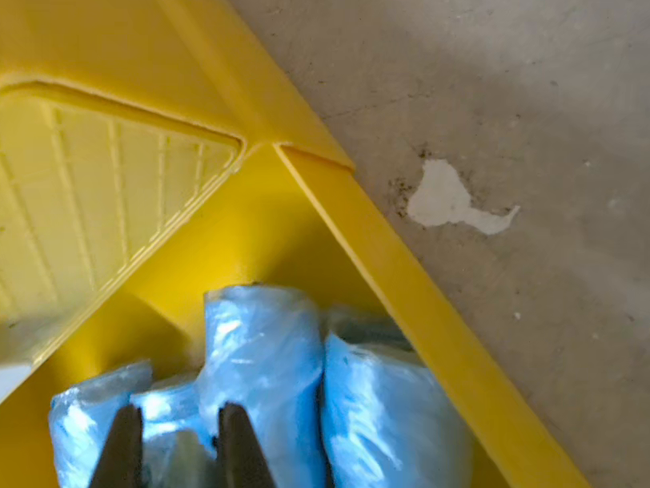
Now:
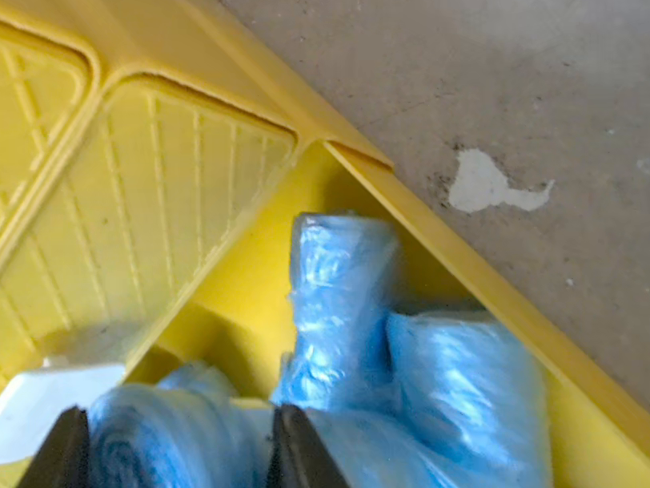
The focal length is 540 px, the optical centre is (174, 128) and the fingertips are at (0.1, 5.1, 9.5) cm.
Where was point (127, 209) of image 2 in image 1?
[29, 217]
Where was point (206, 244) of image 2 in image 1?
[133, 246]
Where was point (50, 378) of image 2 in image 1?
out of view
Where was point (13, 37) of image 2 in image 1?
out of view
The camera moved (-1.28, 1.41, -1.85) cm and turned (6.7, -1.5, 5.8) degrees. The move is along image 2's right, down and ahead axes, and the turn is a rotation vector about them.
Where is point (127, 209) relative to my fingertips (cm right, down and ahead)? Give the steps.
In image 1: (29, 217)
Lens distortion: small
Corrected for the turn = (29, 217) rotated by (-6.7, 1.5, -5.8) degrees = (53, 297)
Disparity in y = 297 - 209 = 88 px
Pixels from centre = 297 - 128 = 169 px
Depth = (focal length · move down - pixels from centre · move ahead) / disparity = (540 · 1.41 - 169 · (-1.85)) / 88 = (761.4 - (-312.65)) / 88 = 1074.05 / 88 = 12.2 cm
Right of the camera = (x - centre x) · depth / focal length = (127 - 174) · 12.2 / 540 = -1.1 cm
Down from the camera = (y - centre y) · depth / focal length = (209 - 128) · 12.2 / 540 = 1.8 cm
Offset = (right, down, depth) - fingertips = (-1.1, 1.8, 12.2) - (0.1, 5.1, 9.5) = (-1.2, -3.3, 2.7) cm
Would the fingertips close on that exact spot? no
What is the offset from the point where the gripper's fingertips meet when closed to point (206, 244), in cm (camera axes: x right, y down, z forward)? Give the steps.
In image 1: (133, 246)
Lens distortion: small
Corrected for the turn = (133, 246) rotated by (-6.7, 1.5, -5.8) degrees = (162, 317)
Disparity in y = 317 - 244 = 73 px
Pixels from centre = 317 - 128 = 189 px
Depth = (focal length · move down - pixels from centre · move ahead) / disparity = (540 · 1.41 - 189 · (-1.85)) / 73 = (761.4 - (-349.65)) / 73 = 1111.05 / 73 = 15.2 cm
Right of the camera ≈ 0.9 cm
Down from the camera ≈ 3.1 cm
Offset = (right, down, depth) - fingertips = (0.9, 3.1, 15.2) - (0.1, 5.1, 9.5) = (0.8, -2.0, 5.7) cm
Would the fingertips close on that exact spot? no
